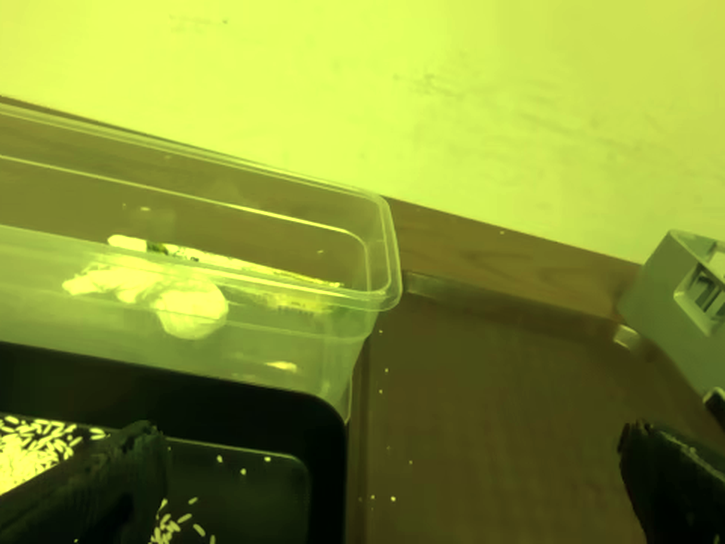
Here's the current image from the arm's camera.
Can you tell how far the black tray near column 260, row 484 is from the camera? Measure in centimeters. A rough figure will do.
26
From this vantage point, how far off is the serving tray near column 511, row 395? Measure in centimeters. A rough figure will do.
36
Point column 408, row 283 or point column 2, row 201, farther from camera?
point column 408, row 283
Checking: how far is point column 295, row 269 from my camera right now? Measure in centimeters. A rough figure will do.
37
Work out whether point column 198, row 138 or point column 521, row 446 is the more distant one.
point column 198, row 138
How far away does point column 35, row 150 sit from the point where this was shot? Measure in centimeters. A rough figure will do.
33
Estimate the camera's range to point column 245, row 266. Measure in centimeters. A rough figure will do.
33
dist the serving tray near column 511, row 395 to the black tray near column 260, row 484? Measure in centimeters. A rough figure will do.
20
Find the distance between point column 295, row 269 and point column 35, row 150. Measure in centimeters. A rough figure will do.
18
